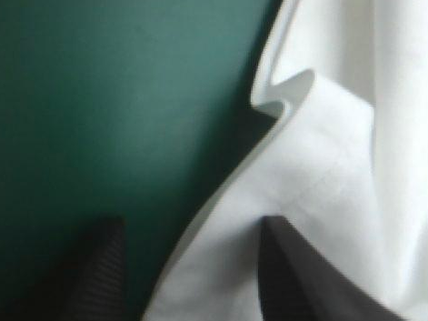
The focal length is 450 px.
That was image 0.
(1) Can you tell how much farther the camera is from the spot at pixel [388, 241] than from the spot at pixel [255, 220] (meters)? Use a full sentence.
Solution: In this image, the spot at pixel [388, 241] is behind the spot at pixel [255, 220] by roughly 0.026 metres.
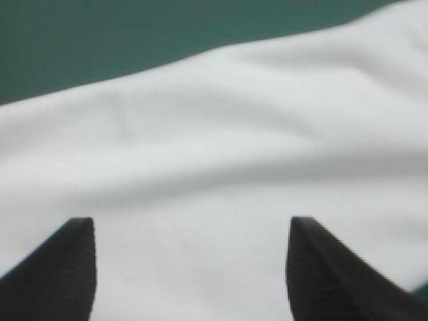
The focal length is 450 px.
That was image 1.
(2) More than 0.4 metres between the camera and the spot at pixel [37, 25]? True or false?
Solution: false
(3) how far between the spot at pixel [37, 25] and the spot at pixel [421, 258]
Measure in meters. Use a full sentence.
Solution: The distance separating the spot at pixel [37, 25] and the spot at pixel [421, 258] is roughly 0.264 metres.
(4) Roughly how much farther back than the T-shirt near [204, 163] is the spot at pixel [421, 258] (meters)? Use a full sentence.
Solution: Seen from the camera, the spot at pixel [421, 258] lies further off than the T-shirt near [204, 163] by about 0.045 metres.
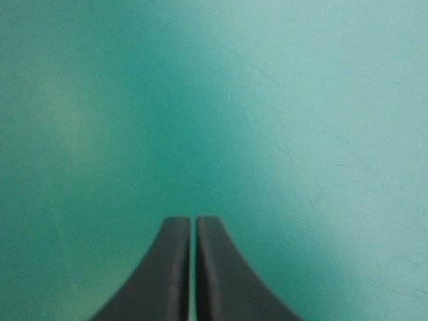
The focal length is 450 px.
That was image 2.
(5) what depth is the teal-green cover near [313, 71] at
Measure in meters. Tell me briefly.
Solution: The depth of the teal-green cover near [313, 71] is 0.389 metres.
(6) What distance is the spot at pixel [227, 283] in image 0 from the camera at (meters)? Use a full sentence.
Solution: The spot at pixel [227, 283] in image 0 appears at a camera distance of 0.124 metres.
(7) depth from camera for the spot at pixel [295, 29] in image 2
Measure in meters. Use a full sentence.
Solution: The estimated depth of the spot at pixel [295, 29] in image 2 from the camera is 0.400 metres.
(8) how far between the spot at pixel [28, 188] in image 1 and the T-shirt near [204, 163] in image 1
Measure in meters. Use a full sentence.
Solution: Taking depth into account, the spot at pixel [28, 188] in image 1 and the T-shirt near [204, 163] in image 1 are 0.091 metres apart.
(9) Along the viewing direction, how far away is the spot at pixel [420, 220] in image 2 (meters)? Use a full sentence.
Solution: The estimated depth of the spot at pixel [420, 220] in image 2 from the camera is 0.354 metres.
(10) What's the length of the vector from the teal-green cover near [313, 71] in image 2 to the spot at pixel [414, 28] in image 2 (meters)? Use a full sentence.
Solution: Measured in 3D, the distance from the teal-green cover near [313, 71] in image 2 to the spot at pixel [414, 28] in image 2 is 0.087 metres.
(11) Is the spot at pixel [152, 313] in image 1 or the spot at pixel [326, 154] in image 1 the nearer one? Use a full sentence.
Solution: Looking at the spot at pixel [152, 313] in image 1 and the spot at pixel [326, 154] in image 1, what sits nearer the lens is the spot at pixel [152, 313] in image 1.
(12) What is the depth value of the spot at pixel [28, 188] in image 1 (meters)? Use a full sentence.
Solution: The z-distance from the camera to the spot at pixel [28, 188] in image 1 is 0.217 metres.
